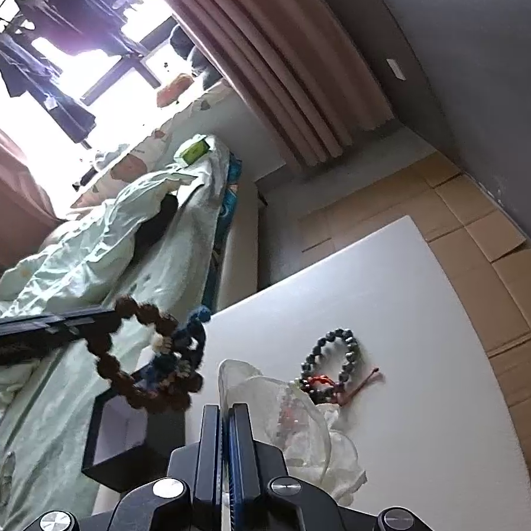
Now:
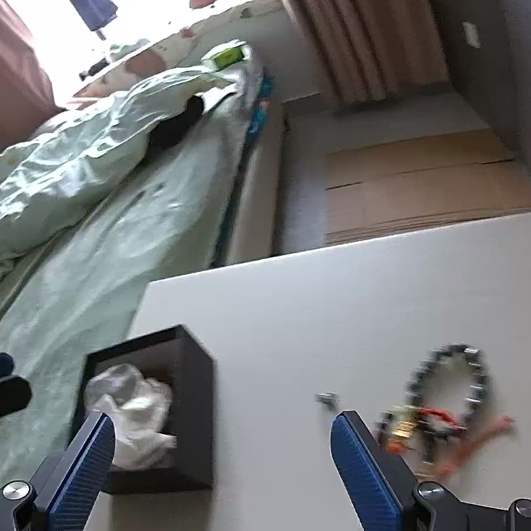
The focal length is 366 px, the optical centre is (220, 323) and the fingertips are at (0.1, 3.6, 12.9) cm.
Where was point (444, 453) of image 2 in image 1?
[330, 404]
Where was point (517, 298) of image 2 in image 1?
[387, 284]
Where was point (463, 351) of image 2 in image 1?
[341, 333]
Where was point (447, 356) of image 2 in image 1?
[329, 340]
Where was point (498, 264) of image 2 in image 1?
[375, 264]
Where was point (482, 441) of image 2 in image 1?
[359, 390]
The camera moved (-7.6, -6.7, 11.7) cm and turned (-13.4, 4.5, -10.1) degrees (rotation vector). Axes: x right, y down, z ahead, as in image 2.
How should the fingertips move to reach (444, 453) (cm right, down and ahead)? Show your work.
In image 1: (330, 404)
Lens distortion: too large to triangulate
Estimated depth ≈ 18.1 cm
Right of the camera ≈ 13.6 cm
Down from the camera ≈ 7.9 cm
Offset = (right, down, depth) - fingertips = (13.6, 7.9, 18.1) - (0.1, 3.6, 12.9) = (13.5, 4.3, 5.2) cm
Is that point where the fingertips would close? no
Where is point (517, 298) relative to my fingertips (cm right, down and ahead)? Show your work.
In image 1: (387, 284)
Lens distortion: too large to triangulate
Estimated depth ≈ 20.3 cm
Right of the camera ≈ 22.0 cm
Down from the camera ≈ -1.8 cm
Offset = (right, down, depth) - fingertips = (22.0, -1.8, 20.3) - (0.1, 3.6, 12.9) = (21.9, -5.4, 7.4) cm
Is that point where the fingertips would close? no
